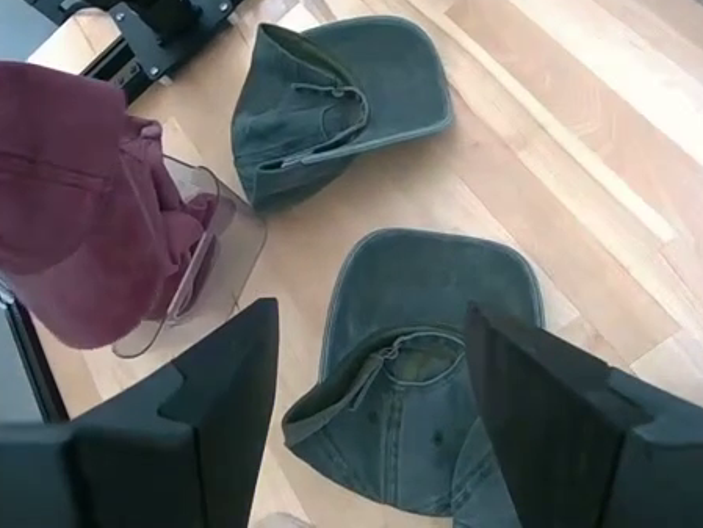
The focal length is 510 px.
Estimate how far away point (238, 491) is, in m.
0.075
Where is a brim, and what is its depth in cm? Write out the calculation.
Position in the image: (417, 274)
Opposite edges: (328, 310), (526, 261)
Apparent span = sqrt((526 - 328)**2 + (310 - 261)**2) = 204 px
Actual span ~ 16.5 cm
Depth = focal length * actual span / apparent span = 510 * 16.5 / 204 = 41.2 cm
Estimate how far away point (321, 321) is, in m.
0.470
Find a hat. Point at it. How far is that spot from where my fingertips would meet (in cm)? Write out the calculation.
Where the fingertips would meet: pixel (376, 332), depth ~ 10.9 cm
Hat: pixel (345, 96), depth ~ 49.2 cm
Forward = object depth - fingertip depth = 49.2 - 10.9 = 38.3 cm
Right of the fingertips ~ 0.7 cm
Down from the fingertips ~ -16.4 cm
Straight-line distance = sqrt(forward**2 + right**2 + down**2) = sqrt(38.3**2 + 0.7**2 + (-16.4)**2) = 41.7 cm
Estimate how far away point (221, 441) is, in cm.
6.6
